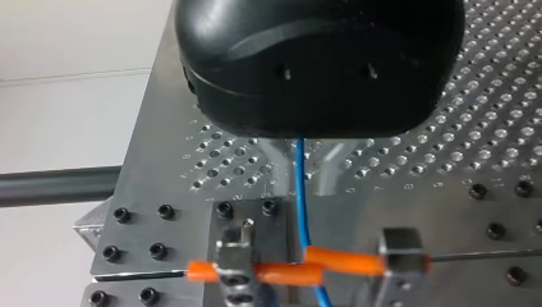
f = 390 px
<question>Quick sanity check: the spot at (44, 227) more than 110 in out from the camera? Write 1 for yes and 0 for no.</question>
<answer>0</answer>
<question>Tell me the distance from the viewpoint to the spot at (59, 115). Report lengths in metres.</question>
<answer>Roughly 1.443 m</answer>
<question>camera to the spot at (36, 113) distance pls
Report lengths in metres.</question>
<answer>Roughly 1.463 m</answer>
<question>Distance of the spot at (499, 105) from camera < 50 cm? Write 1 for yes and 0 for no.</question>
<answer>1</answer>
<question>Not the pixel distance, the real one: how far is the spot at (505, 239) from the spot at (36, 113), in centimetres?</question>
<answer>Roughly 162.3 cm</answer>
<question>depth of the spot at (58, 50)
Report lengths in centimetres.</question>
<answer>Roughly 147.7 cm</answer>
